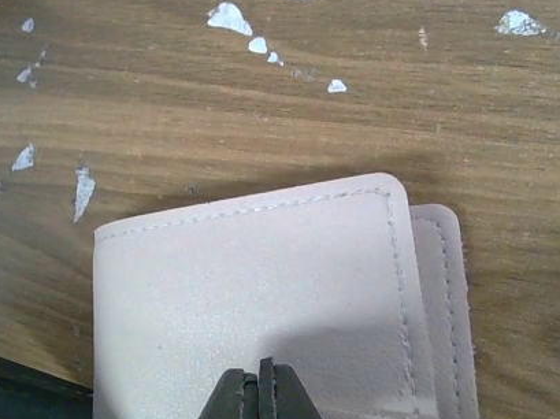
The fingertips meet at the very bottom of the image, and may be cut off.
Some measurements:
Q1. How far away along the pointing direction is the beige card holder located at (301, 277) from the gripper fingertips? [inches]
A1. 0.6 inches

